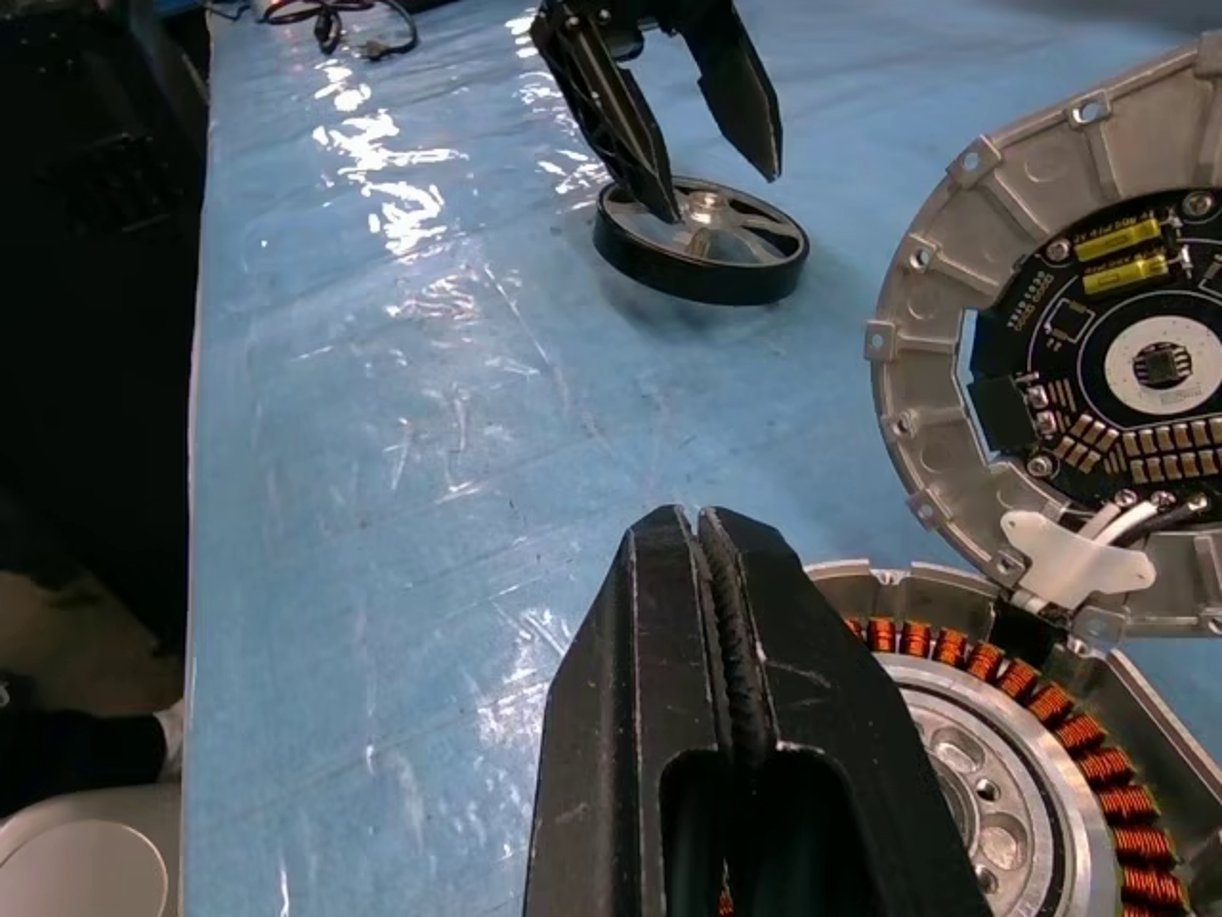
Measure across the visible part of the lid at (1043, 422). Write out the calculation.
Physical span ≈ 8.4 cm
Edges: (1043, 111), (1043, 608)
Span in the image = 608 − 111 = 497 px
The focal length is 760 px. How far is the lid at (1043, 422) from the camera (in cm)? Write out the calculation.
Depth = focal length × physical span / span in the image = 760 × 8.4 / 497 = 12.8 cm
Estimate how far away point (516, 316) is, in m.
0.314
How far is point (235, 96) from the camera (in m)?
0.622
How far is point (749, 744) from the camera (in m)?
0.062
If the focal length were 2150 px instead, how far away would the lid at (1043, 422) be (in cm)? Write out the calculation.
Depth = focal length × physical span / span in the image = 2150 × 8.4 / 497 = 36.3 cm
